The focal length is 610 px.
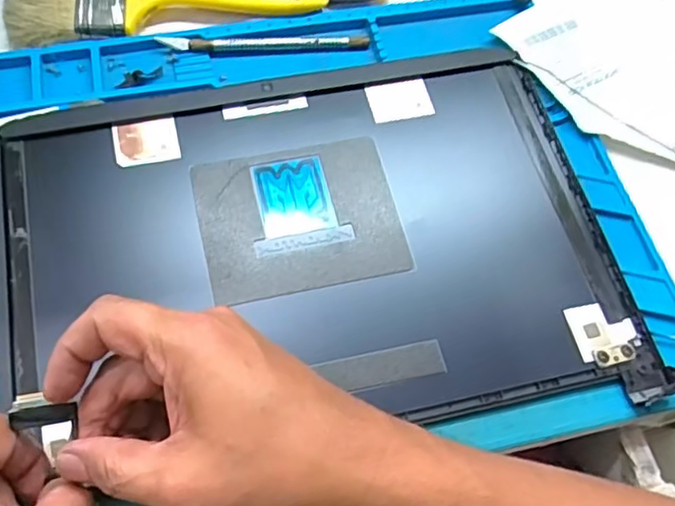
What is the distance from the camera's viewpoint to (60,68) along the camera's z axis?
0.41 m

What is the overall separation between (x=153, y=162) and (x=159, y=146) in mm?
12

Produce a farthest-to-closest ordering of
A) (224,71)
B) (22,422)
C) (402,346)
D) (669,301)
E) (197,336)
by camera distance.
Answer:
(224,71) → (669,301) → (402,346) → (22,422) → (197,336)

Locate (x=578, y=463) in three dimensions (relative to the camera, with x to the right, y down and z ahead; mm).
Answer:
(167, 146, 434)

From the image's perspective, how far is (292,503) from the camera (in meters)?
0.24

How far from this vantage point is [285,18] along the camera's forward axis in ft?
1.48

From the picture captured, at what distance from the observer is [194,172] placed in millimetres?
383

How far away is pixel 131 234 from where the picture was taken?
363mm

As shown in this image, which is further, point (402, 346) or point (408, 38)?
point (408, 38)

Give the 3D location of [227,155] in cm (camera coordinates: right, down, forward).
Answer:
(-7.2, -6.3, 39.1)

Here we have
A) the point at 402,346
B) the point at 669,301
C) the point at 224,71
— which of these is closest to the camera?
the point at 402,346

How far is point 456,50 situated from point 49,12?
0.29 meters

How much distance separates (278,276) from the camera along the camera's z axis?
0.36 m

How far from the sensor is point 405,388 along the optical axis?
342 mm

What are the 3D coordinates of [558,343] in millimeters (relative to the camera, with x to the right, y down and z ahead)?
(129, 53, 366)

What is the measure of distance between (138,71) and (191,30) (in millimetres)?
53

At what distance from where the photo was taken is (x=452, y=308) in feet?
1.20

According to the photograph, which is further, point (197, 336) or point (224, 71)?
point (224, 71)

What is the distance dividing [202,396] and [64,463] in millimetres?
78

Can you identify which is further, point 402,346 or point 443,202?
point 443,202

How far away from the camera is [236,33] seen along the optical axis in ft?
1.44

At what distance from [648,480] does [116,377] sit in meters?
0.31

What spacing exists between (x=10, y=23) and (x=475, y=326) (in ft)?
1.21
